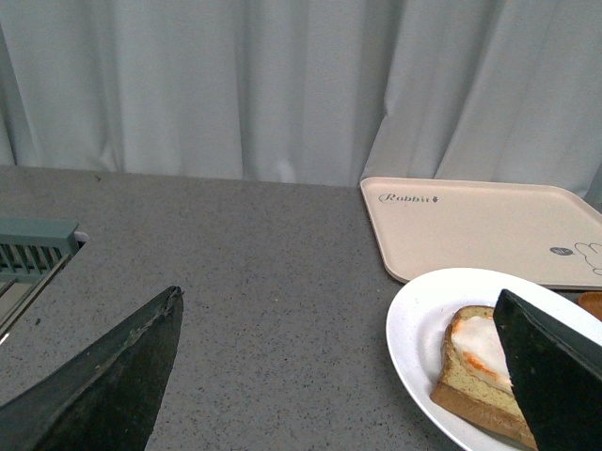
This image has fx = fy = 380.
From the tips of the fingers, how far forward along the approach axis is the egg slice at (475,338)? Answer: 16.4 centimetres
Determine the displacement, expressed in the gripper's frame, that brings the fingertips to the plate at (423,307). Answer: right 11.6 centimetres; down 19.3 centimetres; forward 21.4 centimetres
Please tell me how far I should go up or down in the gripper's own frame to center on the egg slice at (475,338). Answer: down 18.6 centimetres
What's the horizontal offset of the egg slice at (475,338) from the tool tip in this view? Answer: right 14.8 centimetres
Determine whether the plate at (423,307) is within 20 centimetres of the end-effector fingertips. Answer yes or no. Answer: no
